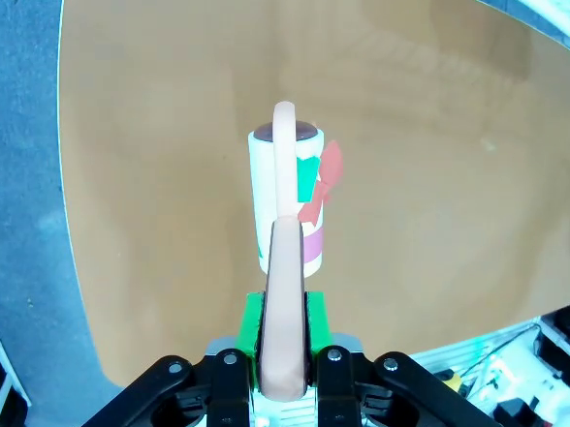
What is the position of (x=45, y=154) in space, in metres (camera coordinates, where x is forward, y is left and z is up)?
(1.059, 0.870, 0.219)

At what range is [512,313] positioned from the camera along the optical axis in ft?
2.047

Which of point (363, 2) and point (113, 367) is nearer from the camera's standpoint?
point (363, 2)

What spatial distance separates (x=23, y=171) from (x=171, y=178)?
3.566 feet

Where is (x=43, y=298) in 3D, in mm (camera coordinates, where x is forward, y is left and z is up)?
(1219, 1030, -359)

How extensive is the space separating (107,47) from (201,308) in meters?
0.336

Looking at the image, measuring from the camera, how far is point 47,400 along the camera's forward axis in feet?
4.504

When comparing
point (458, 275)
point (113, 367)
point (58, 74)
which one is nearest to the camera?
point (58, 74)

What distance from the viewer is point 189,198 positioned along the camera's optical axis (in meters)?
0.391

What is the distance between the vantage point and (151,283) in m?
0.410

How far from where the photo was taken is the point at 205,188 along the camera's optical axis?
0.393 meters

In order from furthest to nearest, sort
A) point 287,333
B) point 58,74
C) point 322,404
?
point 58,74, point 287,333, point 322,404

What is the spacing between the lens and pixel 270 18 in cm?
34.8

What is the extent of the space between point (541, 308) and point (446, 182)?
50.6 centimetres

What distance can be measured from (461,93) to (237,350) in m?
0.467

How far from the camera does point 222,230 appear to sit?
0.413m

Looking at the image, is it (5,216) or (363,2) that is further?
(5,216)

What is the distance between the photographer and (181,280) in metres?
0.419

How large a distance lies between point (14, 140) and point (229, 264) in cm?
114.6

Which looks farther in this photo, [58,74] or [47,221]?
[47,221]

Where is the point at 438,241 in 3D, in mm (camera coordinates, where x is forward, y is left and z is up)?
(498, -233, -42)

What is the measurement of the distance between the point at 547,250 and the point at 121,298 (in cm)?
78.3

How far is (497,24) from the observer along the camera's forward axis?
1.337 feet
